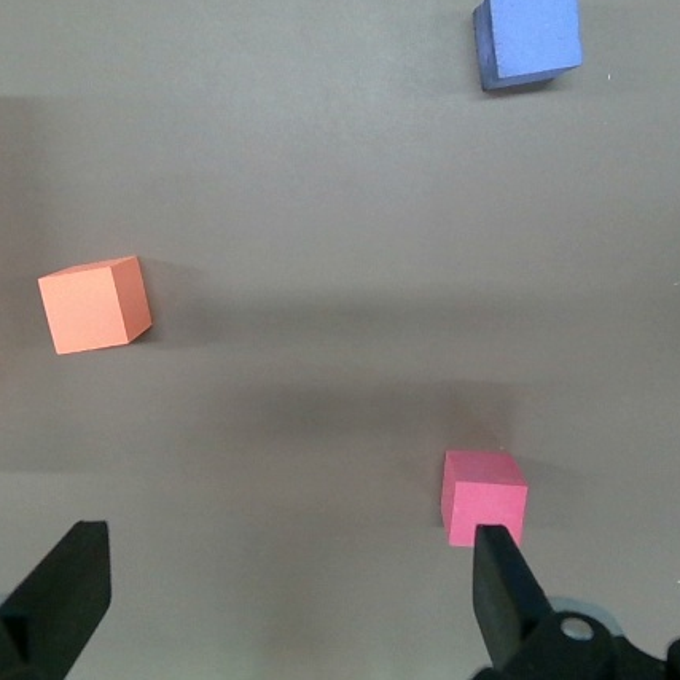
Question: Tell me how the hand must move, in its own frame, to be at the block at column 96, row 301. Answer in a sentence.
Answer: To touch the block at column 96, row 301, the robot must shift its gripper 17.4cm left, 3.7cm up and 31.9cm forward.

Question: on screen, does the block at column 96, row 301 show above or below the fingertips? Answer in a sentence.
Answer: The block at column 96, row 301 appears above the fingertips in the shot.

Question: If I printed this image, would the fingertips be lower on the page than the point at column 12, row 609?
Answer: No.

